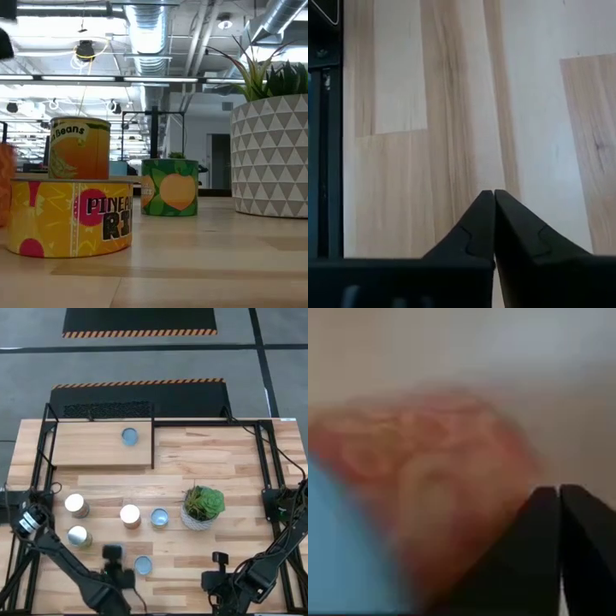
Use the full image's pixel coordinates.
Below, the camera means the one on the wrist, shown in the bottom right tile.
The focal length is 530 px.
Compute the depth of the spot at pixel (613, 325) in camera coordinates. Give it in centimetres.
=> 11cm
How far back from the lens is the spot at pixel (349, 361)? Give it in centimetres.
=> 15cm
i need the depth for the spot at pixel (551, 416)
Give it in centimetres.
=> 13cm
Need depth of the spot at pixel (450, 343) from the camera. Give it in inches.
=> 5in
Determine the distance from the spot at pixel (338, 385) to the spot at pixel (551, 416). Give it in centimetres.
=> 7cm
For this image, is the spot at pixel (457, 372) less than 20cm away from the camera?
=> yes
